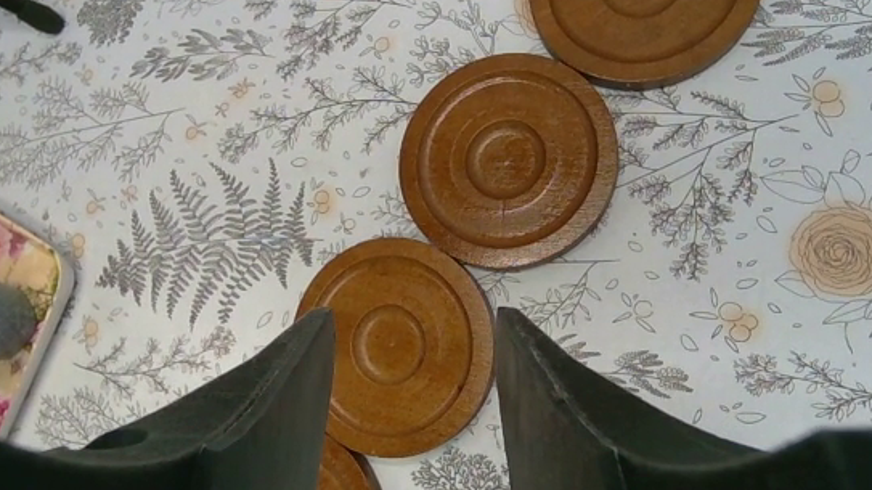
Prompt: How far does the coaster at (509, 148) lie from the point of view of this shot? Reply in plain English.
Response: The coaster at (509, 148) sits 316 millimetres from the camera.

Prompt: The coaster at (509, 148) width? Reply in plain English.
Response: The width across the coaster at (509, 148) works out to 108 millimetres.

